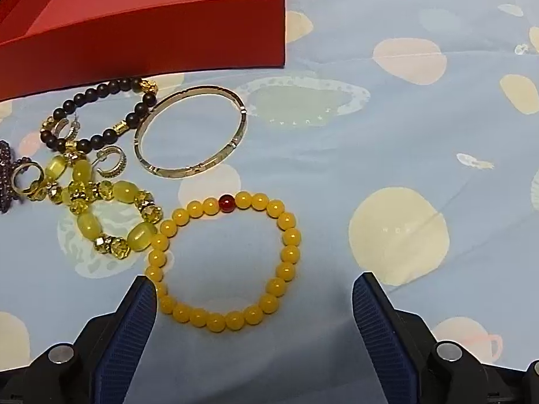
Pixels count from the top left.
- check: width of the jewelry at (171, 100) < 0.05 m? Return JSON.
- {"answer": false}
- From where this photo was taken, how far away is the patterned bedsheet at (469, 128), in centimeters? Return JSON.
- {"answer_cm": 16.8}
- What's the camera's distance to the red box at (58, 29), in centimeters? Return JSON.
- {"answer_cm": 16.6}
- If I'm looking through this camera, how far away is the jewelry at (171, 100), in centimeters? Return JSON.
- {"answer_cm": 19.5}
